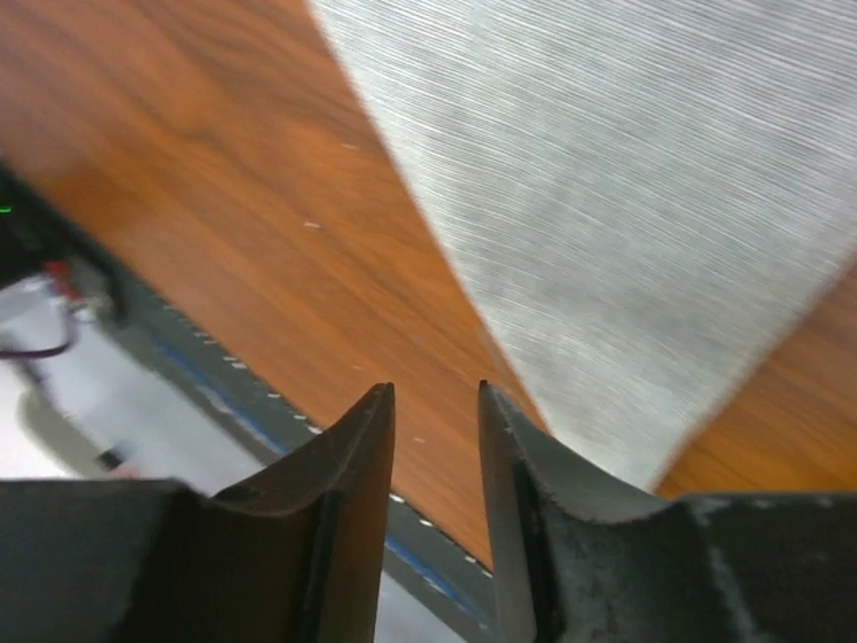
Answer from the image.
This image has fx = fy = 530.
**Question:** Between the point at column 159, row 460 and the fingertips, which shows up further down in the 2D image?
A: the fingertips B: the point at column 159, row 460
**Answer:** B

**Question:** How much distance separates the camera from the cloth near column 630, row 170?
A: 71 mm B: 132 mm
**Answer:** B

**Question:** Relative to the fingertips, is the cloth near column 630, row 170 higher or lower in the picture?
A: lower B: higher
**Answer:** B

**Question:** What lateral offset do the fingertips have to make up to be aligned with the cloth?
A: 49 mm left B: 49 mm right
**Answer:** B

